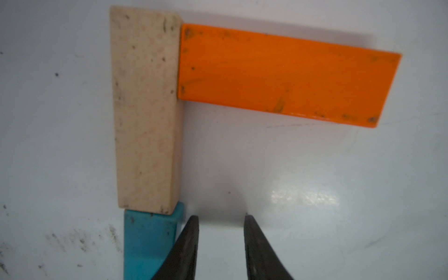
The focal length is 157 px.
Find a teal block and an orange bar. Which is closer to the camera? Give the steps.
Teal block: pixel (147, 244), depth ≈ 8.8 cm
Orange bar: pixel (285, 75), depth ≈ 6.6 cm
Depths: 6.6 < 8.8
Closer to the camera: orange bar
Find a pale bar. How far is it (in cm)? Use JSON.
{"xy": [145, 109], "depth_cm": 7.1}
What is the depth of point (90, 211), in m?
0.10
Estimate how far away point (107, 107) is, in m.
0.09
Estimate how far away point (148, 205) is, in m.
0.08
